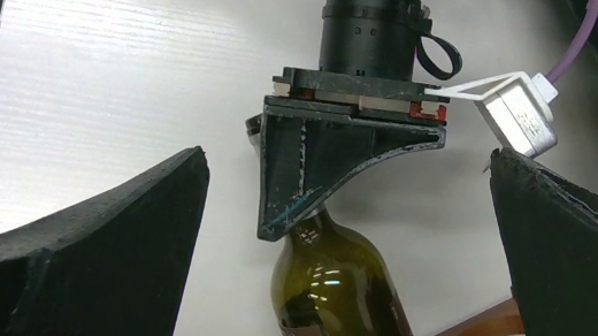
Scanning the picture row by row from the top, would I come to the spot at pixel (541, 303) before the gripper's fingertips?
no
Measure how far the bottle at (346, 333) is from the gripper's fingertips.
168 millimetres
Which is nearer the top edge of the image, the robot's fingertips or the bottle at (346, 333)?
the robot's fingertips
